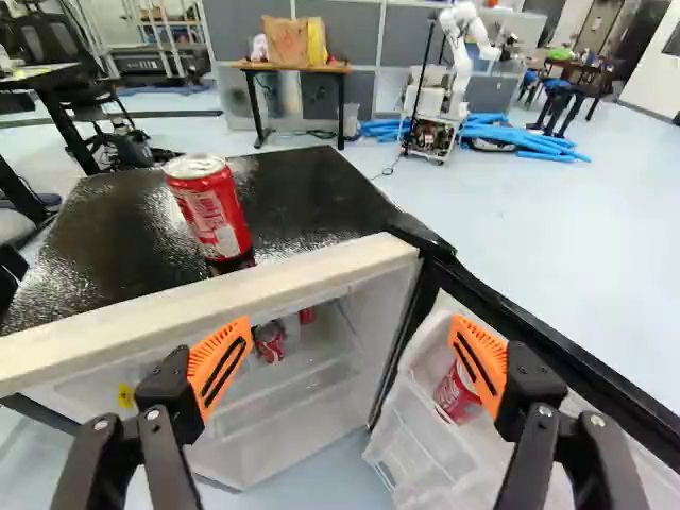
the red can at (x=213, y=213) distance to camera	25 cm
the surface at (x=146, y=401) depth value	10 cm
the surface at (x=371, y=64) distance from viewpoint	265 cm
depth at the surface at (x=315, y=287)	28 cm
